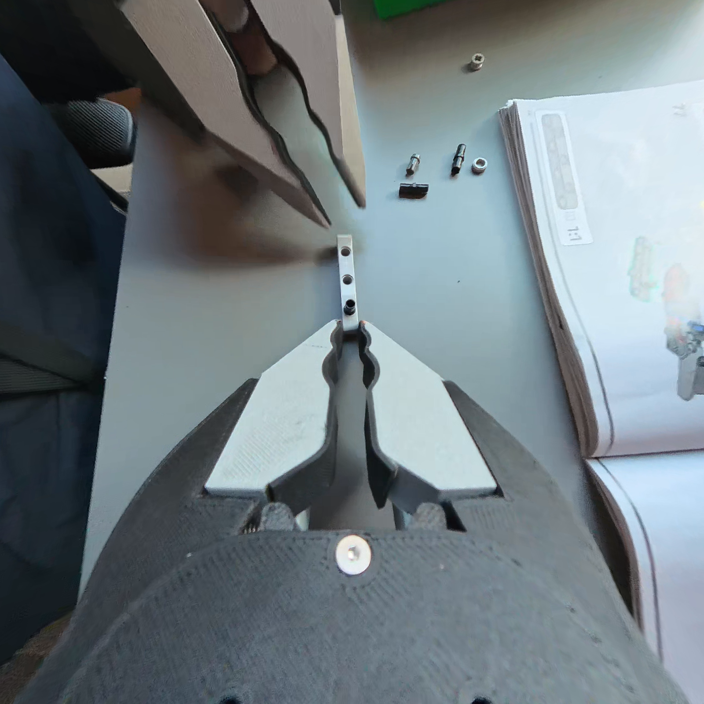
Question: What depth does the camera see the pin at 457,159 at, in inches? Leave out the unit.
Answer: 6.5

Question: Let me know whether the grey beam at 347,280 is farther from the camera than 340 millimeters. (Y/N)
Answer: N

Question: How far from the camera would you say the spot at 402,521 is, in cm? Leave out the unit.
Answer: 13.0

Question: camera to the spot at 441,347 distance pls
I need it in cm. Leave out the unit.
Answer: 15.1

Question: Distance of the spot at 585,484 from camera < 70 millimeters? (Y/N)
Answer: N

